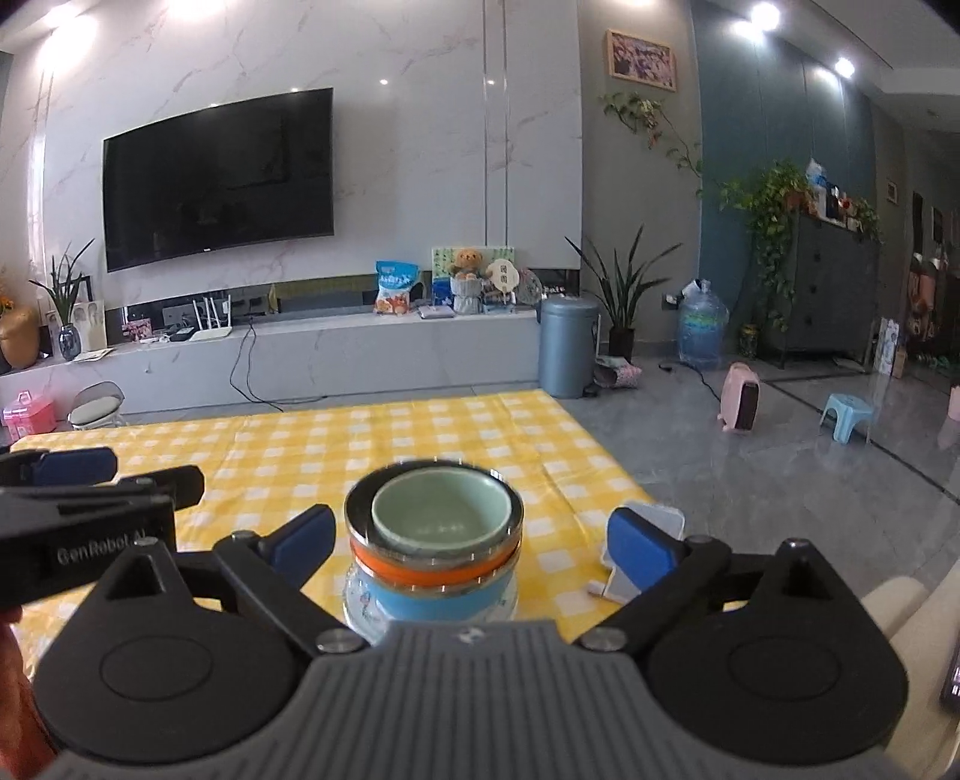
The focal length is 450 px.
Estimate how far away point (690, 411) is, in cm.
164.0
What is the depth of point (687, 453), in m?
1.336
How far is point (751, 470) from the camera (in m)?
1.212
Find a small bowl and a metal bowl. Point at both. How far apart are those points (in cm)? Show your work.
Small bowl: pixel (428, 510), depth ~ 32.1 cm
Metal bowl: pixel (358, 507), depth ~ 28.7 cm
Gap in the image plane ~ 4.4 cm
Depth gap = 32.1 - 28.7 = 3.4 cm
Total distance = sqrt(gap in the image plane**2 + depth gap**2) = sqrt(4.4**2 + 3.4**2) = 5.6 cm
